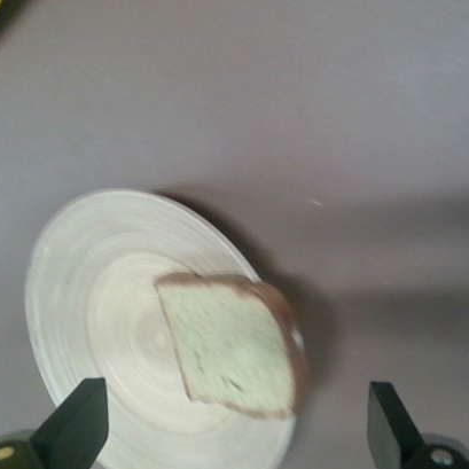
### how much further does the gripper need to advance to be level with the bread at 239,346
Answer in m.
The approach depth from the fingertips to the bread at 239,346 is about 0.163 m.

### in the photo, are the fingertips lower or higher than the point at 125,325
In the photo, the fingertips appear lower than the point at 125,325.

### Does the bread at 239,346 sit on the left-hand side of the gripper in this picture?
Yes

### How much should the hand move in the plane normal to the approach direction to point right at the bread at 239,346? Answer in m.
To center the bread at 239,346 on the tool axis, the gripper moves 0.012 m left and 0.046 m down.

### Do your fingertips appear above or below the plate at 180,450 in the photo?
In the photo, the fingertips are above the plate at 180,450.

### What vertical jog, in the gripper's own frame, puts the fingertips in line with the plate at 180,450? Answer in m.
The TCP, moving up or down in the end effector's frame to center on the plate at 180,450, needs to go 0.184 m down.

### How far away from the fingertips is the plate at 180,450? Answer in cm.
The distance from the fingertips to the plate at 180,450 is 31.8 cm.

